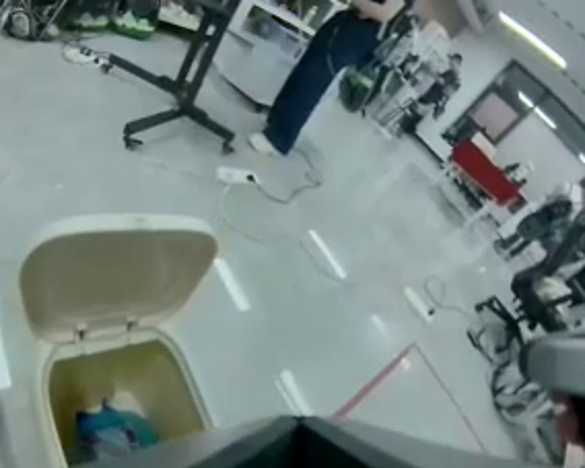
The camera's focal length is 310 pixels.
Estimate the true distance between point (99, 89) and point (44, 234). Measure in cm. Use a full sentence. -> The real-world distance between point (99, 89) and point (44, 234) is approximately 162.1 centimetres.
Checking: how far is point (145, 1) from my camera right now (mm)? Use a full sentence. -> The distance from the camera to point (145, 1) is 1872 millimetres.
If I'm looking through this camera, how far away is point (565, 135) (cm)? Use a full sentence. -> Point (565, 135) has a depth from the camera of 463.6 centimetres.
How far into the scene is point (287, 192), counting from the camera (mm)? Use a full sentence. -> Along the camera's viewing axis, point (287, 192) is 1673 millimetres out.
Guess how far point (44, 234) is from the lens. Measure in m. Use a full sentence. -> The estimated depth of point (44, 234) from the camera is 0.185 metres.
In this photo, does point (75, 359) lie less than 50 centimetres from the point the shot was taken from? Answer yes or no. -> Yes.
